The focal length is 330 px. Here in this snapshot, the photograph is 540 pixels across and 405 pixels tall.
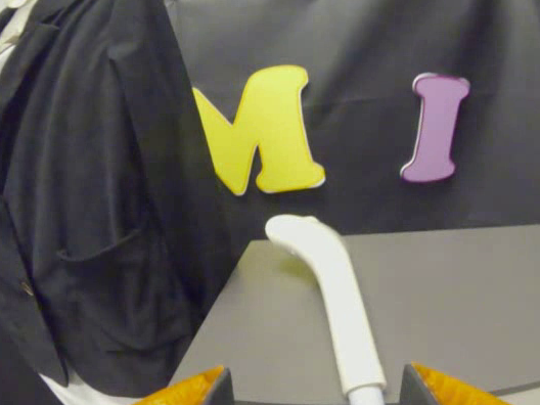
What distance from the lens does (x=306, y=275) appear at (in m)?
0.398

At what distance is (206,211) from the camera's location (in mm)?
373

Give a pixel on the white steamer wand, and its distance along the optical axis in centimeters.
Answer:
(333,298), 28.1 centimeters

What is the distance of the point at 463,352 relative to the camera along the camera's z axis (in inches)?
8.46

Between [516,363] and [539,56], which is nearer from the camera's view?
[516,363]

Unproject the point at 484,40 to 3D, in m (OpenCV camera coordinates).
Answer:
(0.485, -0.486, 0.602)

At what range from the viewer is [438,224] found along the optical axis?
0.792 metres

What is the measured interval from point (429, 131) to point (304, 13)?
16.89 inches

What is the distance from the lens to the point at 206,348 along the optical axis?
28.5cm

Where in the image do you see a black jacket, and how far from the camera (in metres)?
(88, 206), 0.306 metres

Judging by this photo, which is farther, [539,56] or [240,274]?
[539,56]

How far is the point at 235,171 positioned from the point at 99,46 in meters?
0.515

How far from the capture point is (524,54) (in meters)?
0.573

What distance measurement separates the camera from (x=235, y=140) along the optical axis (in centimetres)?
74.4

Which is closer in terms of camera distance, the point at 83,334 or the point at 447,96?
the point at 83,334

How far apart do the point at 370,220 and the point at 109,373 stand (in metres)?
0.679

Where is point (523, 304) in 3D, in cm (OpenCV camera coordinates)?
(25.2, 10.9, 25.0)

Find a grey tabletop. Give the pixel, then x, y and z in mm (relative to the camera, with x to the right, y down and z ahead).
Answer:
(497, 308), at (222, 114, 257)

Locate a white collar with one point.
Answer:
(15, 25)

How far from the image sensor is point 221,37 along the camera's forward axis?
2.236 feet

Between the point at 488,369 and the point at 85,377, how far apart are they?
1.599ft
